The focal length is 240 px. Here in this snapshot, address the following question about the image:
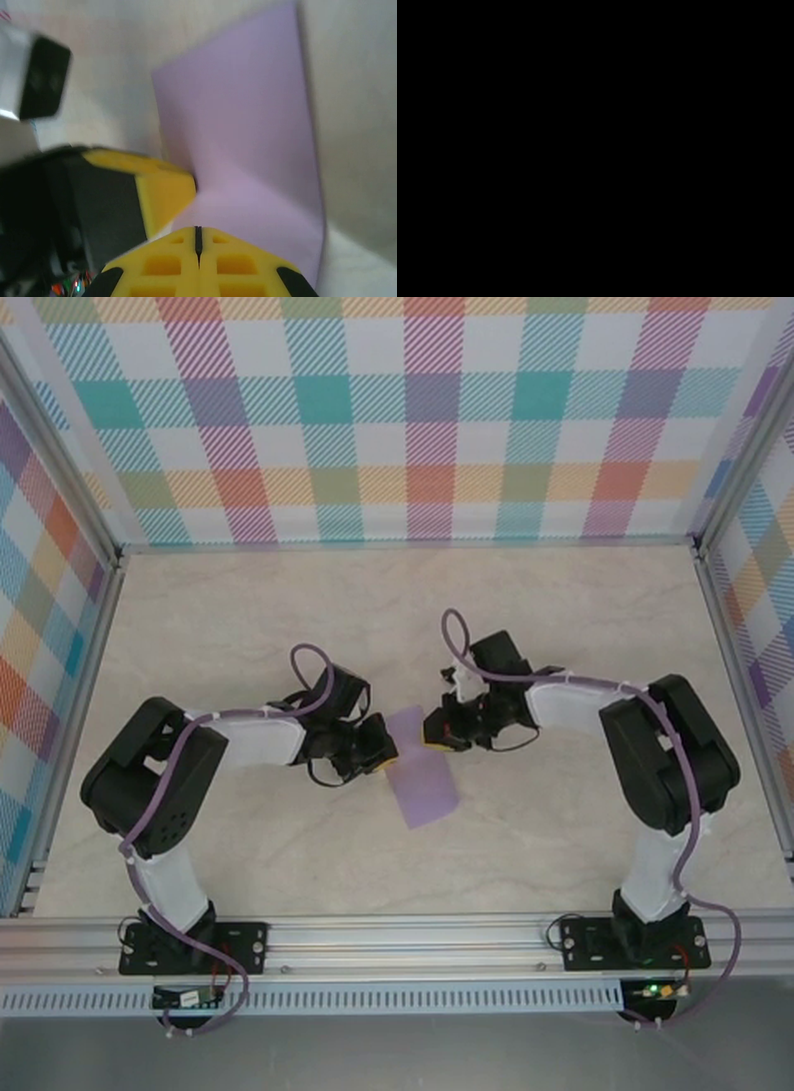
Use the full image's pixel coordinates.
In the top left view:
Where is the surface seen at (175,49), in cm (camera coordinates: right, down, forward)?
(-1.1, -5.5, 13.3)

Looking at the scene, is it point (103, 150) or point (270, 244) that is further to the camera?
point (103, 150)

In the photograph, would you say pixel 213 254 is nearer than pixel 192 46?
Yes

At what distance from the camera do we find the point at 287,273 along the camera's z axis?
0.197 ft

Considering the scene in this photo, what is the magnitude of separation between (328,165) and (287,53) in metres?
0.043

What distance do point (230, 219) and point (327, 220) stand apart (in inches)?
2.07

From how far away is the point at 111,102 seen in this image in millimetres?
213

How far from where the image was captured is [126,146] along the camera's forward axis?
0.211 m

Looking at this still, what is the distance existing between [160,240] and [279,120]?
0.208 ft

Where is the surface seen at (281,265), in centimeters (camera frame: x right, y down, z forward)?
(2.2, 3.0, 6.3)

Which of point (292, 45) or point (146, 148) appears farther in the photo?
point (146, 148)

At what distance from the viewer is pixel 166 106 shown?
152 mm

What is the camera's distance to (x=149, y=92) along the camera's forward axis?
0.534ft

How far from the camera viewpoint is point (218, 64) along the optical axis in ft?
0.370

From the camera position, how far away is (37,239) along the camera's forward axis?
11.3 cm

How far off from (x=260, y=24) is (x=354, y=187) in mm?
68

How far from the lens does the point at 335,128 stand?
0.082 meters
